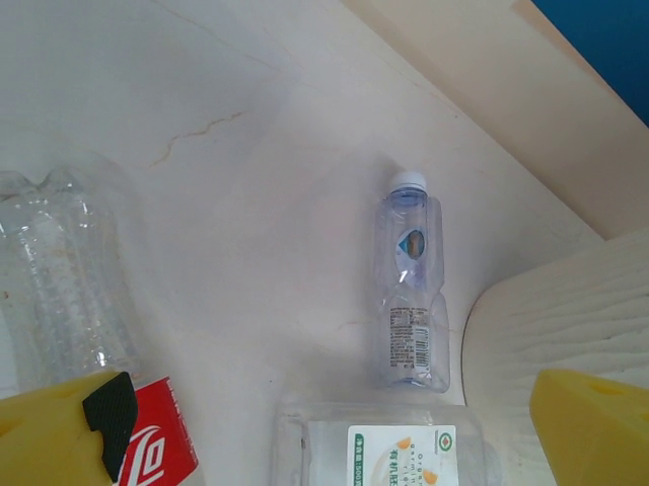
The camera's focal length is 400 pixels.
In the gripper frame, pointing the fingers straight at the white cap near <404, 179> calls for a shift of 3 inches right and 1 inch down.
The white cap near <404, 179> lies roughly 11 inches from the fingertips.
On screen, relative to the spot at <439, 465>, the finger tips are higher.
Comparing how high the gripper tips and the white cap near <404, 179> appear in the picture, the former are lower.
